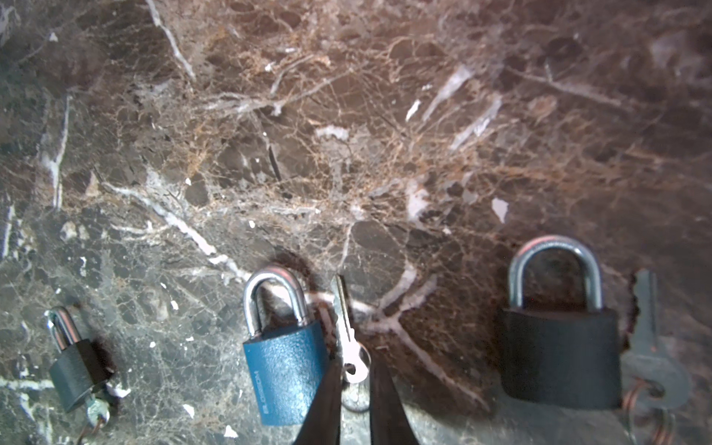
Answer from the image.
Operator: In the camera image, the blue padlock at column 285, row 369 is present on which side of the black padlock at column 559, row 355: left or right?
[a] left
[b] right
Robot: a
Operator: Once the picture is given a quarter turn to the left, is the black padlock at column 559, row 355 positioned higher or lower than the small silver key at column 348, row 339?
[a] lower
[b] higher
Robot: b
